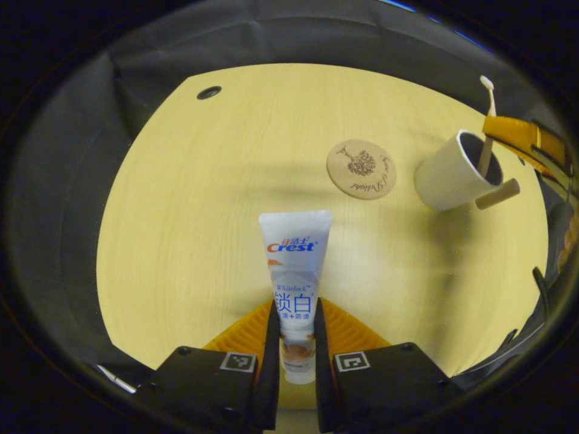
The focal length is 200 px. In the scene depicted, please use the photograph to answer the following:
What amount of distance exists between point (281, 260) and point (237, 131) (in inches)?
7.82

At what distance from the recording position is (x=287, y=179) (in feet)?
0.636

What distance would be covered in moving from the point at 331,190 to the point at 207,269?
0.156 metres

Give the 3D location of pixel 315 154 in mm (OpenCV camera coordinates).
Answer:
(28, -77, 198)

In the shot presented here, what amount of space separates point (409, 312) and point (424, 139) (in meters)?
0.249

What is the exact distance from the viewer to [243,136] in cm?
21.0

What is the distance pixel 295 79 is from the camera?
0.232 meters

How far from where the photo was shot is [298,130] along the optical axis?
207 mm

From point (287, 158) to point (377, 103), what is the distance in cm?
17.0

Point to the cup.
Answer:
(456, 172)

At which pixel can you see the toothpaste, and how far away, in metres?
[295,265], 0.088 metres

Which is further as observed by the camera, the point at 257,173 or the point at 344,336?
the point at 257,173

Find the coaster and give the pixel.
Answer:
(361, 169)

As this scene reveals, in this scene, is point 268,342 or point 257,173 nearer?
point 268,342

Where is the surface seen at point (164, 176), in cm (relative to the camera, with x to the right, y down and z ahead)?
(-16.0, -6.0, 20.6)

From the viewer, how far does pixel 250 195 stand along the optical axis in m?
0.192

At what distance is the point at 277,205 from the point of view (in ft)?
0.616

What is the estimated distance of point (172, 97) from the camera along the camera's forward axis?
0.242 meters

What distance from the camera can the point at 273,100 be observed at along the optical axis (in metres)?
0.222
